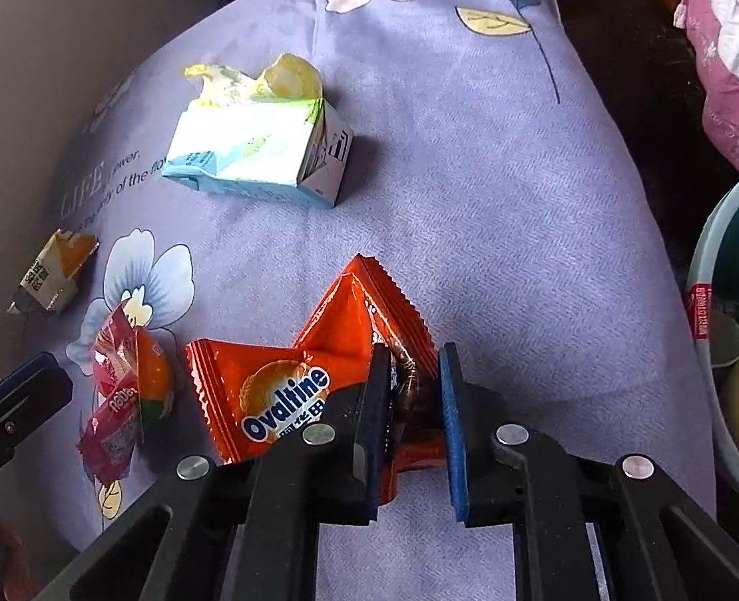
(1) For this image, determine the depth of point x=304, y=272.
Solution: 8.6 inches
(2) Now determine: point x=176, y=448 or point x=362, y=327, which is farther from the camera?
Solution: point x=176, y=448
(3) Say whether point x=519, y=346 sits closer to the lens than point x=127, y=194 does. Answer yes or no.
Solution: yes
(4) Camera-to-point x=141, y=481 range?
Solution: 9.2 inches
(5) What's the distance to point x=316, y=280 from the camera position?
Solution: 8.4 inches
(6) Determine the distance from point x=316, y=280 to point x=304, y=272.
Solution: 0.4 inches
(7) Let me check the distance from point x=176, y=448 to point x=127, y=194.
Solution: 9.3 inches
